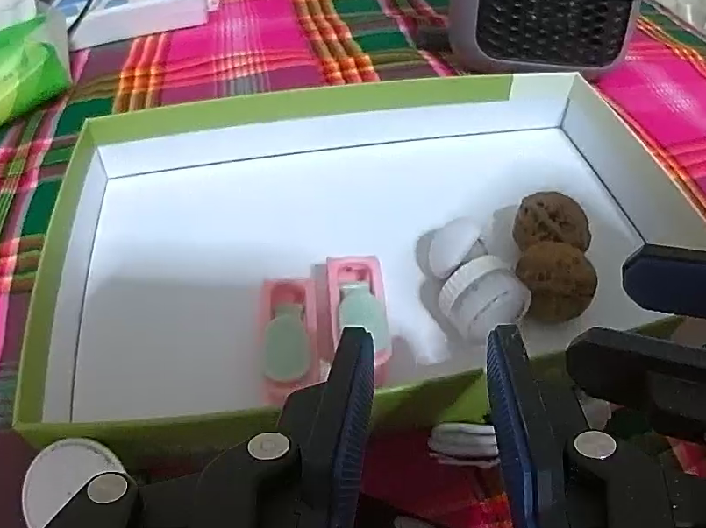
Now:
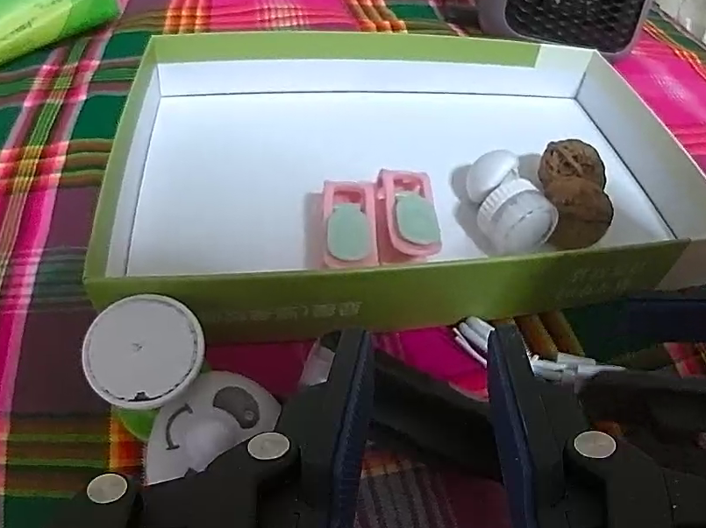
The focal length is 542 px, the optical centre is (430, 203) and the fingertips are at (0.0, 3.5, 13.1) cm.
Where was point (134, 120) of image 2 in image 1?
[68, 222]
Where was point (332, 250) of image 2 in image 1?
[269, 370]
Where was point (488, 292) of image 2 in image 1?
[446, 403]
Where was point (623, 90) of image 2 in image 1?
[608, 117]
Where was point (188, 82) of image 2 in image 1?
[130, 162]
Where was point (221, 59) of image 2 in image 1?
[162, 134]
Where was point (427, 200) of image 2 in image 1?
[376, 296]
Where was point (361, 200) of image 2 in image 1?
[303, 300]
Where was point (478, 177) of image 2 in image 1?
[440, 252]
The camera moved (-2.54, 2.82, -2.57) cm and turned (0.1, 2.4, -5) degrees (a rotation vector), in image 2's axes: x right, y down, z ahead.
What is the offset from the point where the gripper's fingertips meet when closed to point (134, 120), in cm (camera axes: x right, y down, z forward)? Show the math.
Match in image 1: (68, 222)
Lens distortion: too large to triangulate
Depth ≈ 19.3 cm
Right of the camera ≈ -11.9 cm
Down from the camera ≈ -3.3 cm
From the fingertips = (right, down, depth) - fingertips = (-11.9, -3.3, 19.3) - (0.0, 3.5, 13.1) = (-11.9, -6.8, 6.2) cm
Between the fingers? no
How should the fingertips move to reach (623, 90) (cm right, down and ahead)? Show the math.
Match in image 1: (608, 117)
Lens distortion: too large to triangulate
Depth ≈ 27.2 cm
Right of the camera ≈ 10.3 cm
Down from the camera ≈ -6.0 cm
From the fingertips = (right, down, depth) - fingertips = (10.3, -6.0, 27.2) - (0.0, 3.5, 13.1) = (10.3, -9.5, 14.1) cm
Between the fingers? no
